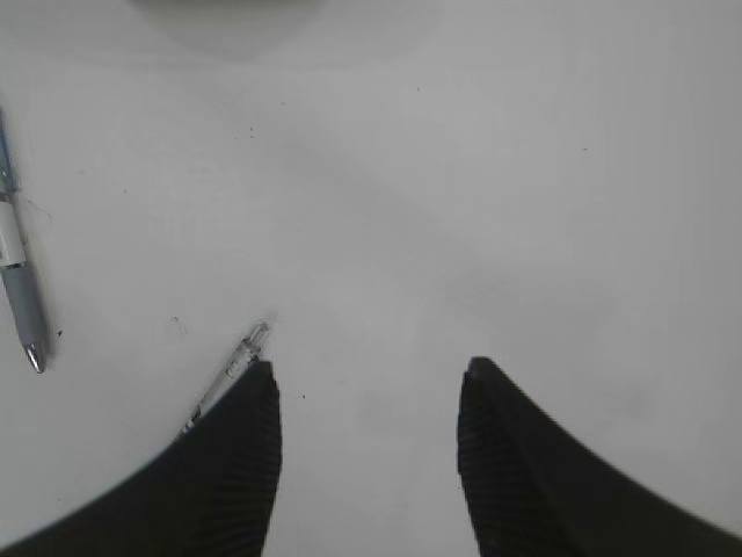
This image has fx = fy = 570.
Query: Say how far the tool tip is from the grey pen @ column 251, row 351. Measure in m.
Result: 0.193 metres
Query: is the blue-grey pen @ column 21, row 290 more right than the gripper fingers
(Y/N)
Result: N
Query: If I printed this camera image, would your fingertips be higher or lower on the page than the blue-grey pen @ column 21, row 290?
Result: lower
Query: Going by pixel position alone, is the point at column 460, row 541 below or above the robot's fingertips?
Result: below
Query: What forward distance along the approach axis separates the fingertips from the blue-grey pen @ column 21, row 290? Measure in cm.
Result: 15.2 centimetres
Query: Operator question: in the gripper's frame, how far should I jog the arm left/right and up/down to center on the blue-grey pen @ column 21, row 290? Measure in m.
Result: left 0.166 metres / down 0.058 metres
